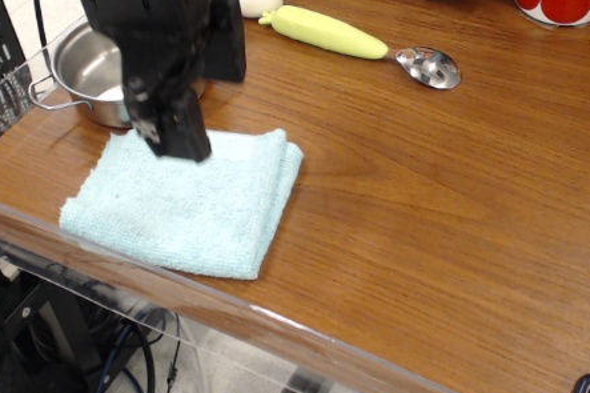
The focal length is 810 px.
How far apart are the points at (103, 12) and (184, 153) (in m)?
0.074
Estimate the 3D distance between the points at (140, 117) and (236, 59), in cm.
8.2
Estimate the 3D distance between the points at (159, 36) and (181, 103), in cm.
3.2
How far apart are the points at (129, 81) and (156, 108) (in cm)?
1.9
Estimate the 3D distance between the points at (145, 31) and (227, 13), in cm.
5.1
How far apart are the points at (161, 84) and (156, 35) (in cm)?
2.3
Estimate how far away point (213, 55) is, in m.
0.414
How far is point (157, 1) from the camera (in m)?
0.338
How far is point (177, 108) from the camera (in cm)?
34.5
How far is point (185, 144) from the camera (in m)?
0.364
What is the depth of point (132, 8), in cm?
34.4
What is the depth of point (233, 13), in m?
0.393
